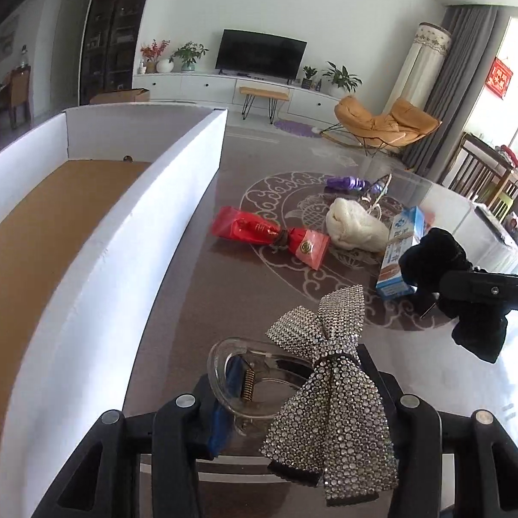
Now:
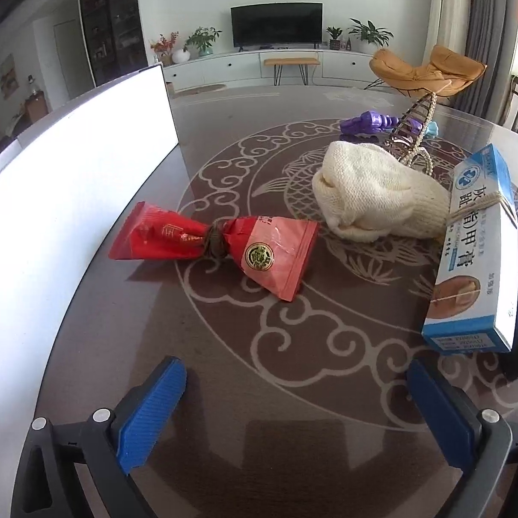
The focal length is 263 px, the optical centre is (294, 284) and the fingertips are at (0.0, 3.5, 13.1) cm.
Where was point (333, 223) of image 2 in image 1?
[336, 238]
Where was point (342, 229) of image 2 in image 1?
[339, 241]
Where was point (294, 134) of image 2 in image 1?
[298, 181]
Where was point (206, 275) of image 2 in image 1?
[271, 254]
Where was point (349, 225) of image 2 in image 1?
[342, 240]
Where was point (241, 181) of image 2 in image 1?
[275, 207]
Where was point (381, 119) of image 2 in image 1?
[355, 182]
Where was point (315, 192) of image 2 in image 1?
[327, 222]
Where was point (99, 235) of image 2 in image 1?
[187, 219]
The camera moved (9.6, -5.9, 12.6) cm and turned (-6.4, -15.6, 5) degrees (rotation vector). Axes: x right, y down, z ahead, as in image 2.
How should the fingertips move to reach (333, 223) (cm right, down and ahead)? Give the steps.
Same point in image 1: (336, 238)
Lens distortion: small
Corrected for the turn = (336, 238) rotated by (6.4, 15.6, -5) degrees = (411, 194)
Disparity in x = 411 - 333 = 78 px
Pixels from centre = 411 - 294 = 117 px
Depth = (focal length · move right - pixels from centre · move ahead) / disparity = (263 · 9.6 - 117 · 12.6) / 78 = (2524.8 - 1474.2) / 78 = 1050.6 / 78 = 13.5 cm
Right of the camera = (x - centre x) · depth / focal length = (333 - 294) · 13.5 / 263 = 2.0 cm
Down from the camera = (y - centre y) · depth / focal length = (223 - 284) · 13.5 / 263 = -3.1 cm
From the fingertips = (right, down, depth) - fingertips = (2.0, -3.1, 13.5) - (0.0, 3.5, 13.1) = (2.0, -6.6, 0.4) cm
Is that point where the fingertips would close? no
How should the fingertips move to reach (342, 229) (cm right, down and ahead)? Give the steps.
Same point in image 1: (339, 241)
Lens distortion: small
Corrected for the turn = (339, 241) rotated by (6.4, 15.6, -5) degrees = (415, 197)
Disparity in x = 415 - 342 = 73 px
Pixels from centre = 415 - 294 = 121 px
Depth = (focal length · move right - pixels from centre · move ahead) / disparity = (263 · 9.6 - 121 · 12.6) / 73 = (2524.8 - 1524.6) / 73 = 1000.2 / 73 = 13.7 cm
Right of the camera ≈ 2.6 cm
Down from the camera ≈ -3.0 cm
From the fingertips = (right, down, depth) - fingertips = (2.6, -3.0, 13.7) - (0.0, 3.5, 13.1) = (2.6, -6.5, 0.6) cm
Is that point where the fingertips would close? no
